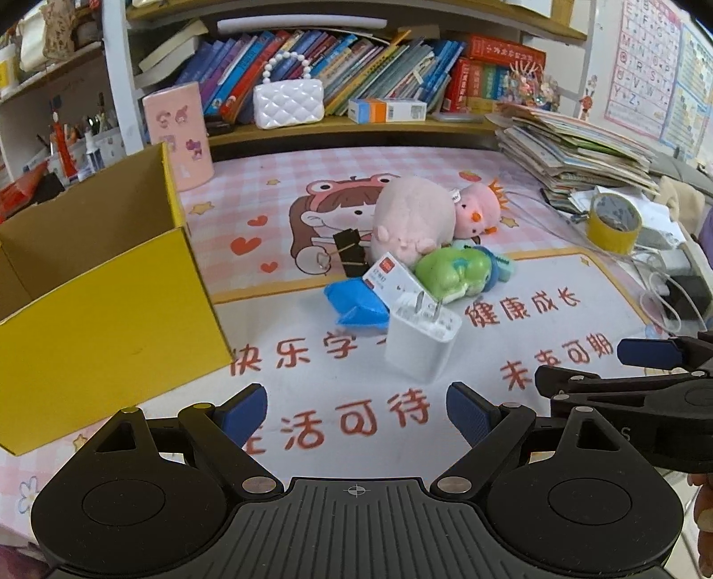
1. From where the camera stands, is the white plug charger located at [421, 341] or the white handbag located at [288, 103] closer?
white plug charger
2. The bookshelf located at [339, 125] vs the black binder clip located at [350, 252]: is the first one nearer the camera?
No.
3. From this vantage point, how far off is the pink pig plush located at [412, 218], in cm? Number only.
26.3
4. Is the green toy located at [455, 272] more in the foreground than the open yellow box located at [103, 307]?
No.
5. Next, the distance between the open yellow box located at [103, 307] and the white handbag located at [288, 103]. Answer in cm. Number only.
50.1
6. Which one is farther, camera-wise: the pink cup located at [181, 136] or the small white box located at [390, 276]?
pink cup
